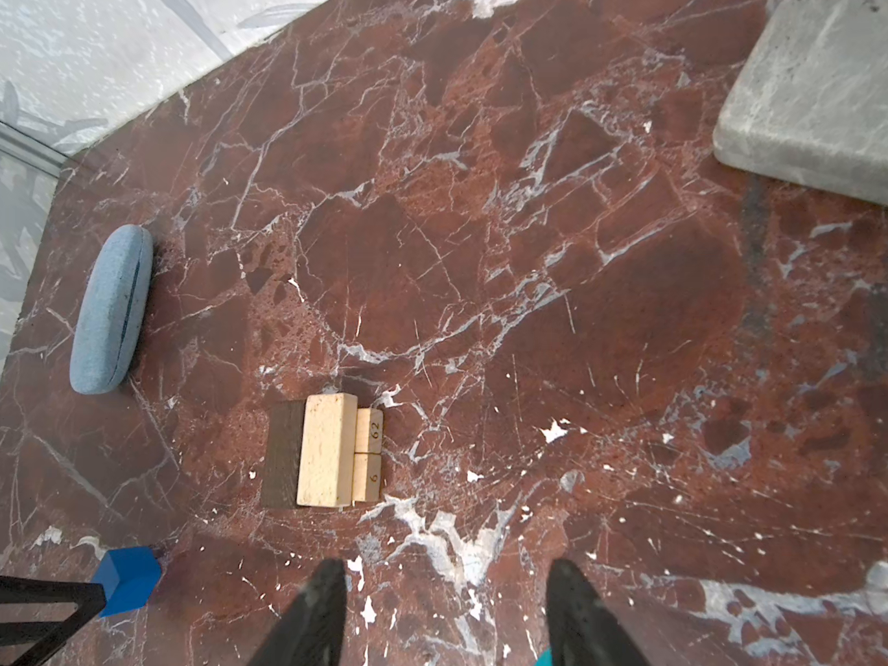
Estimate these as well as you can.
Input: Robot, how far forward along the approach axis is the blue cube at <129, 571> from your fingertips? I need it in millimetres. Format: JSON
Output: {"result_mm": 152}
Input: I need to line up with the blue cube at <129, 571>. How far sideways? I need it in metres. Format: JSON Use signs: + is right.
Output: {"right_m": -0.223}
